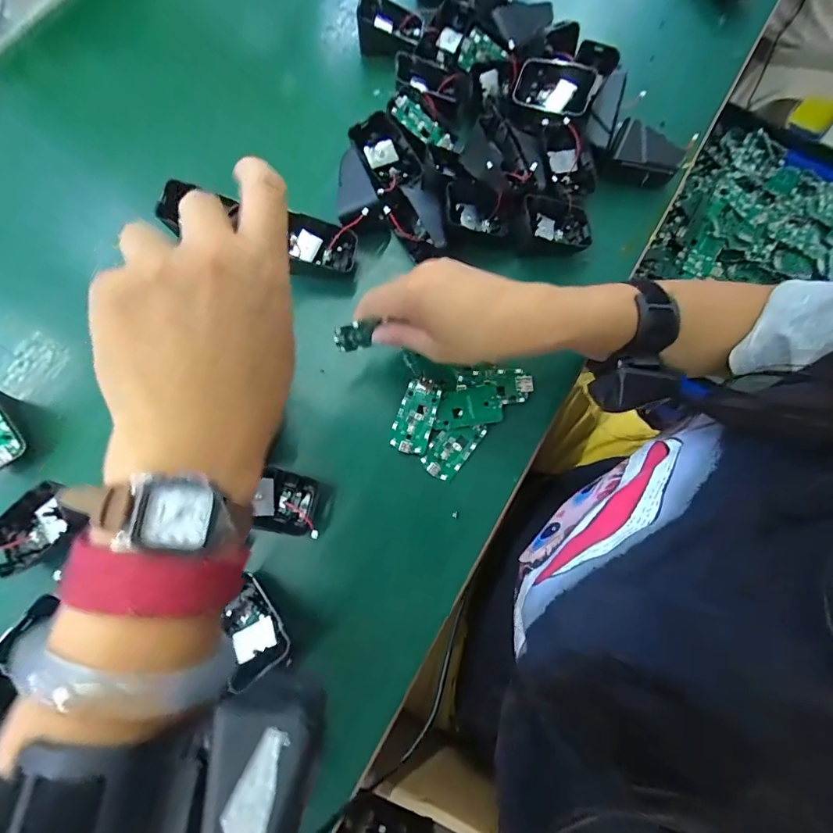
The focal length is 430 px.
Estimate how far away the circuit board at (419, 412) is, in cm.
36.0
